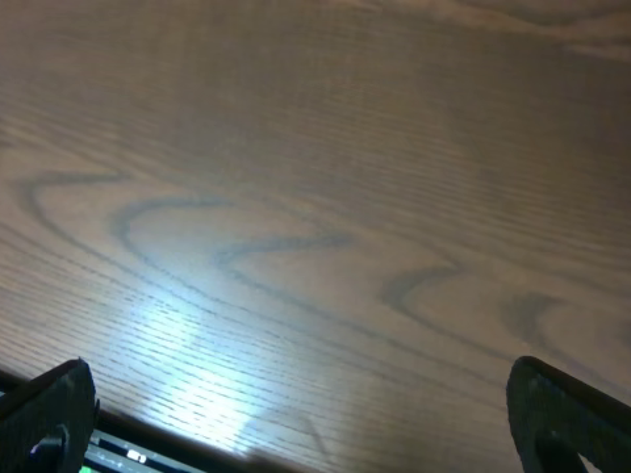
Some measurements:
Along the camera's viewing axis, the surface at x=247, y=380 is 347 mm out.
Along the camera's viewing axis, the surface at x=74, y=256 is 363 mm out.
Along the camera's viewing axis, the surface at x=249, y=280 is 347 mm out.
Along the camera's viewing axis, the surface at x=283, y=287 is 344 mm out.
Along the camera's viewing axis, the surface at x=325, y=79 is 340 mm out.
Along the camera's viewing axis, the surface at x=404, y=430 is 333 mm out.
